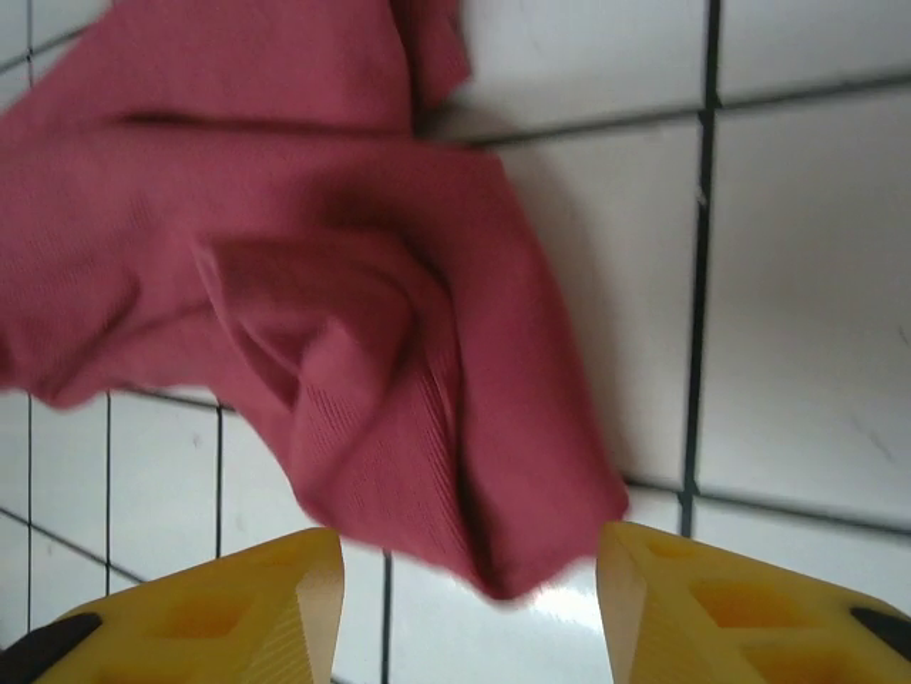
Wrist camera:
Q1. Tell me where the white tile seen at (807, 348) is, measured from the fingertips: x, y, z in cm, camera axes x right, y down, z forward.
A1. (8.2, -3.4, 4.0)

